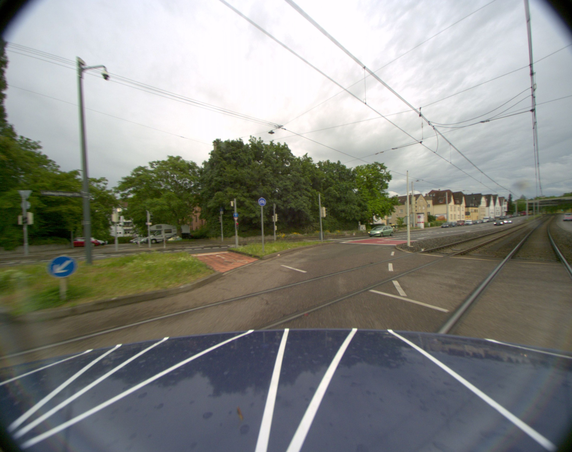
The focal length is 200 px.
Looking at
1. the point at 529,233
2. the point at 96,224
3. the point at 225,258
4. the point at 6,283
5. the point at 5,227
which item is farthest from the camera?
the point at 96,224

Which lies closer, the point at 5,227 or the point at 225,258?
the point at 225,258

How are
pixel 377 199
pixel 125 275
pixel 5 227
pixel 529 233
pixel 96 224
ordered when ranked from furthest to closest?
1. pixel 377 199
2. pixel 96 224
3. pixel 529 233
4. pixel 5 227
5. pixel 125 275

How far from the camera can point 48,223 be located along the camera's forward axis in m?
16.7

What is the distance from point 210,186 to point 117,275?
62.4 ft

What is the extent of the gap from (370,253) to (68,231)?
28.4 m

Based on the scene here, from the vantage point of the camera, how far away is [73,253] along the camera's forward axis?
15.9m

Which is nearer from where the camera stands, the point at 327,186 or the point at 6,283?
the point at 6,283

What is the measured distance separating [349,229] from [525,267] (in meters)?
25.3

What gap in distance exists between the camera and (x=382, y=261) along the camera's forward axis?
8.47 m

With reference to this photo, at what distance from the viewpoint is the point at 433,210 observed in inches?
3144

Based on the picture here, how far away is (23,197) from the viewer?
14158 mm

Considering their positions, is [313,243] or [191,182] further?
[191,182]

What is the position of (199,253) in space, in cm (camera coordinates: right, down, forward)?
(-581, 167, 1328)

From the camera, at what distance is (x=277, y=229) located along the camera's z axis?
2345 centimetres

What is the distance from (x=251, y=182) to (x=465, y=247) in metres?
19.0

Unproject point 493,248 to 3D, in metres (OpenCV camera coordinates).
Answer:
(12.91, 1.26, 12.56)

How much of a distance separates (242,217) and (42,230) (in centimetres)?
1643

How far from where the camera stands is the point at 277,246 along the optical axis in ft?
41.0

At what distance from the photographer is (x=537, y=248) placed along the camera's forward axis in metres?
12.4

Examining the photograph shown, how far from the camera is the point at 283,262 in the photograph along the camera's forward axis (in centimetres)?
920

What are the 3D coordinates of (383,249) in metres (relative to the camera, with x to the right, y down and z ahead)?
(5.79, 1.28, 12.06)

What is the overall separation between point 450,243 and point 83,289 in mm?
20126
